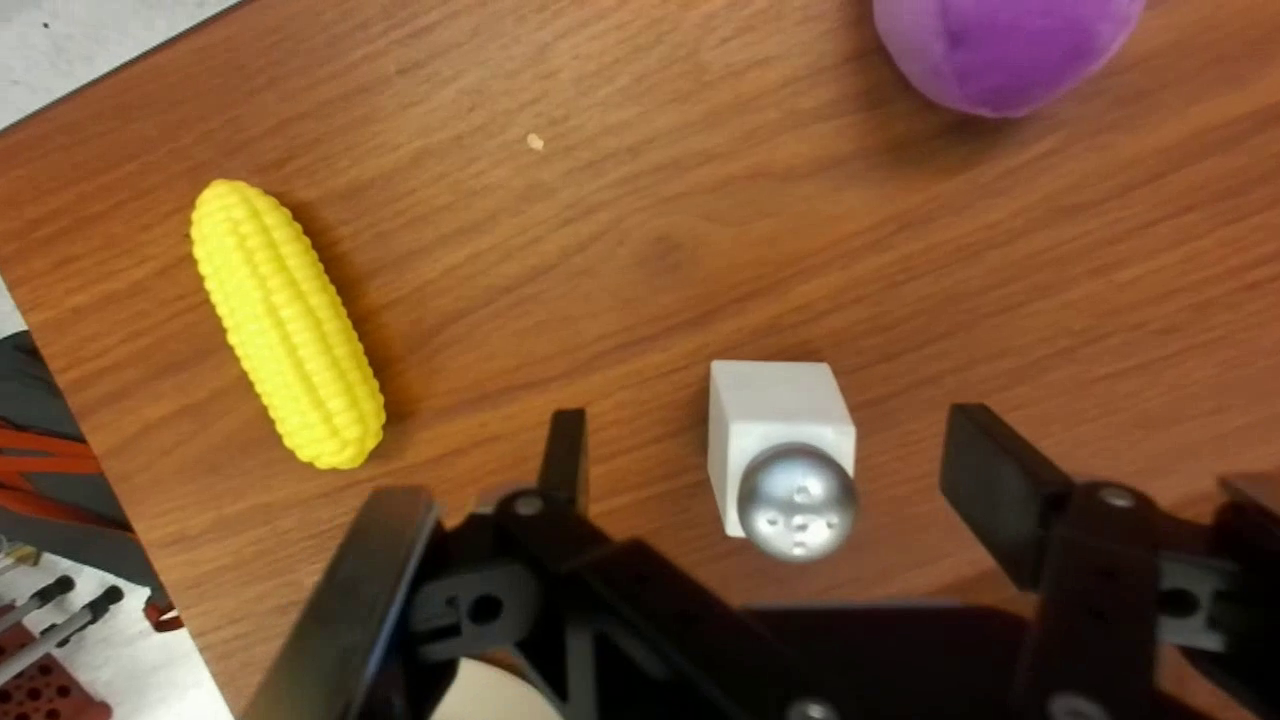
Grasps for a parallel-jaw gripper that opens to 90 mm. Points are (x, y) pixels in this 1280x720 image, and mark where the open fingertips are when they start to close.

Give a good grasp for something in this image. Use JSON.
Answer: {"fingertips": [[201, 341], [412, 290]]}

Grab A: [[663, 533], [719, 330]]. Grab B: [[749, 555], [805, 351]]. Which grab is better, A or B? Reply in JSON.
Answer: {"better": "B", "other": "slips"}

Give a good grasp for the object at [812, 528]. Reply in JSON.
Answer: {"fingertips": [[684, 448], [886, 454]]}

